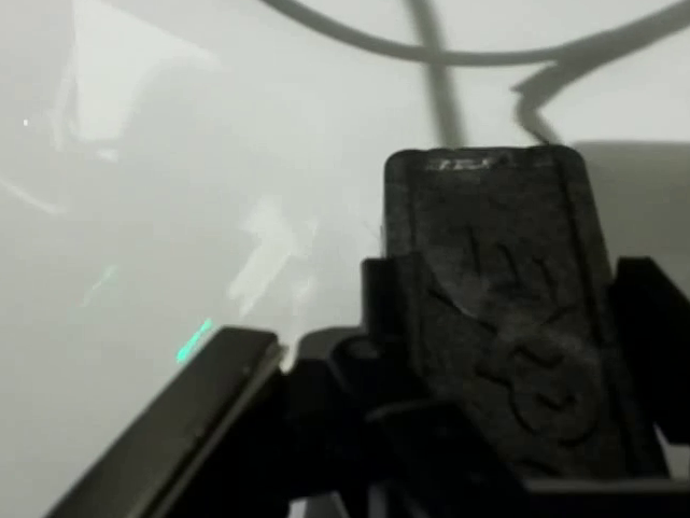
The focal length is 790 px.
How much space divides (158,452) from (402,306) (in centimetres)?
5.5

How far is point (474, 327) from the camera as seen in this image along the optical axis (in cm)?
14.9

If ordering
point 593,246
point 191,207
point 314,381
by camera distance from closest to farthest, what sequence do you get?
point 314,381 < point 593,246 < point 191,207

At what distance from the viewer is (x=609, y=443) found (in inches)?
5.27

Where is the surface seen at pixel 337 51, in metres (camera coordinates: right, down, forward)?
(-0.005, -0.144, 0.542)

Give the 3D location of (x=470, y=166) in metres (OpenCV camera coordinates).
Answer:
(0.028, -0.021, 0.176)

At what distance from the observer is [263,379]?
4.56 inches

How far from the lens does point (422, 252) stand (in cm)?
16.1

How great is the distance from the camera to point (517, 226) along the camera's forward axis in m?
0.165

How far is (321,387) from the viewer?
122 mm

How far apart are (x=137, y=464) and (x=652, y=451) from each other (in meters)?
0.086

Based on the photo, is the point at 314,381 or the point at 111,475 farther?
the point at 314,381

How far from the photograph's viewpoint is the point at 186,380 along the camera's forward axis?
0.378 ft

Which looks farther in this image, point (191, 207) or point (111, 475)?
point (191, 207)

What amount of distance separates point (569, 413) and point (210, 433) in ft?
0.217

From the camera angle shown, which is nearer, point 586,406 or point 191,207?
point 586,406

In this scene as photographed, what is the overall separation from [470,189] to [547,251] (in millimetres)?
23

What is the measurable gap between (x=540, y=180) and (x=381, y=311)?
0.182ft

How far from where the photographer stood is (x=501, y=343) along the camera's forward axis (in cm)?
14.7

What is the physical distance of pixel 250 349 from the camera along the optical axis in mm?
120

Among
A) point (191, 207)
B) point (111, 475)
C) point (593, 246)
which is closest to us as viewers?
point (111, 475)

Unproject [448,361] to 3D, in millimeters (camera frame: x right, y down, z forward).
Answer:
(19, 19, 145)

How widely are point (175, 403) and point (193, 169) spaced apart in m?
0.422
